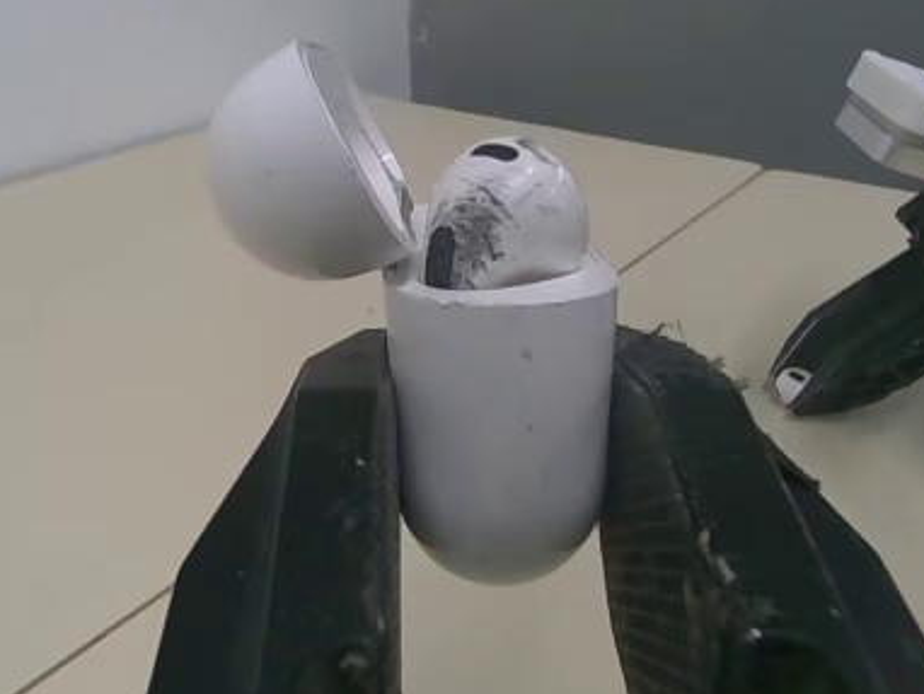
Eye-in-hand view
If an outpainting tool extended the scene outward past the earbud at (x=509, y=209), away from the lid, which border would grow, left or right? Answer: right
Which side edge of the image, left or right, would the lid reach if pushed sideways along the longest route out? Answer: right
